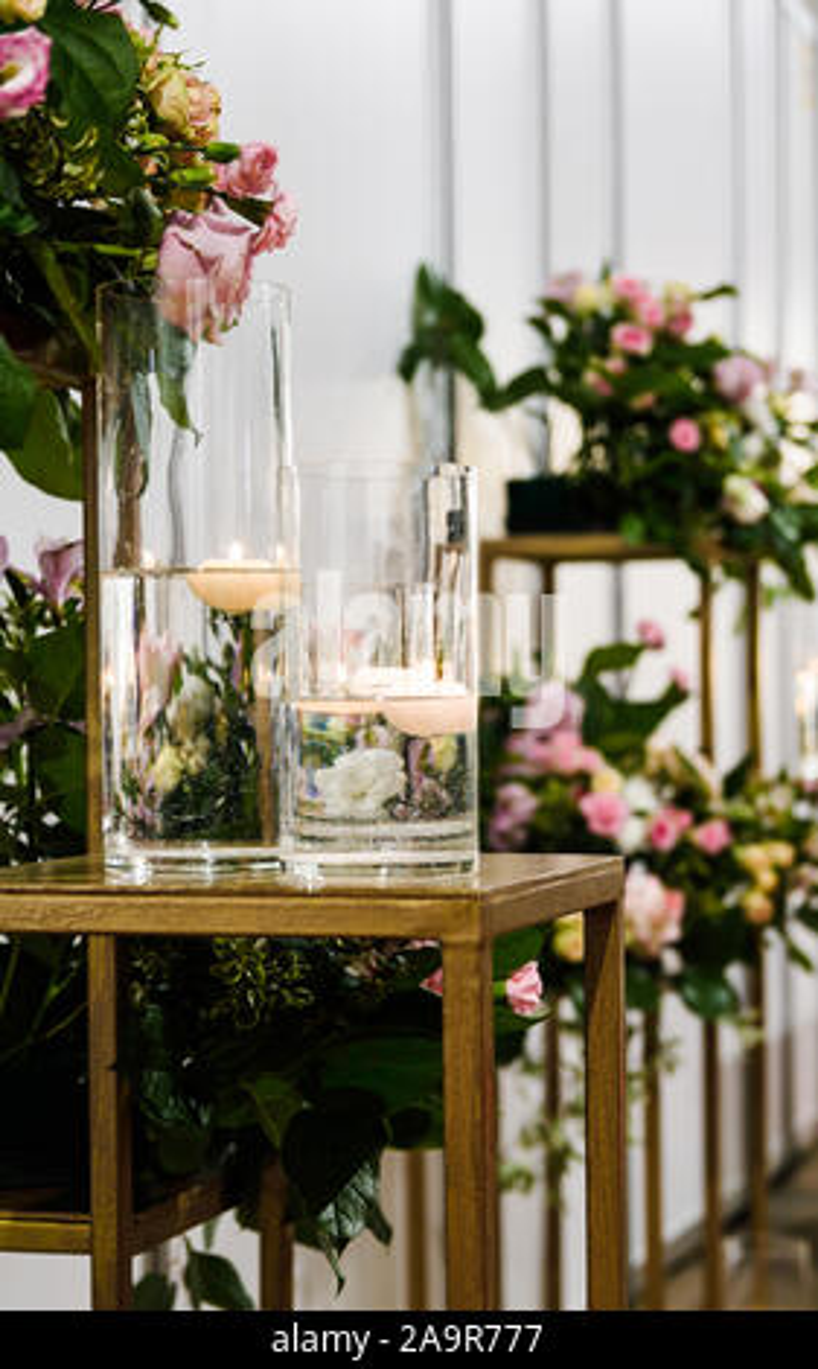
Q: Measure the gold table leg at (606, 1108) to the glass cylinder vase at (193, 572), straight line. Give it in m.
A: 0.36
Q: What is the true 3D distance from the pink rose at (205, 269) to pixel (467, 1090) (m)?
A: 0.45
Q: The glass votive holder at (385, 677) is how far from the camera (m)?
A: 1.57
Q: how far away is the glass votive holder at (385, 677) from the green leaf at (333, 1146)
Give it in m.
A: 0.28
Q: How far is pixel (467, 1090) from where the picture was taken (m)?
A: 1.51
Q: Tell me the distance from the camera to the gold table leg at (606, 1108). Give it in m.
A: 1.71
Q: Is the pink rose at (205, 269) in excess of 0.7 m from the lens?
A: yes
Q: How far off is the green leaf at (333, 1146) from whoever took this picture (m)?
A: 1.70
